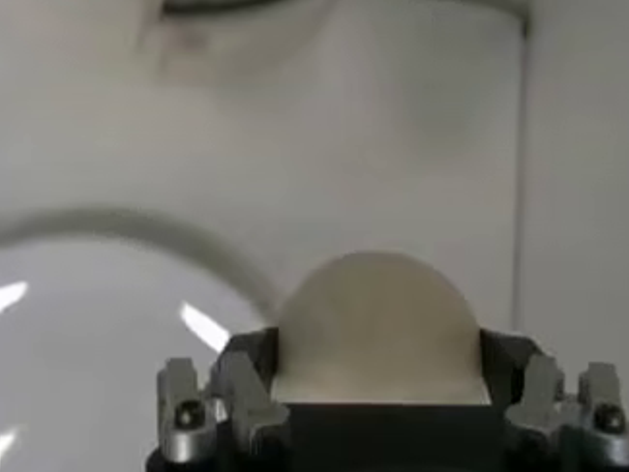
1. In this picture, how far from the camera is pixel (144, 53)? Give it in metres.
0.446 m
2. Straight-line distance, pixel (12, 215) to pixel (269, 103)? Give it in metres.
0.188 m
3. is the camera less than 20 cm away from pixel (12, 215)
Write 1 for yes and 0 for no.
0
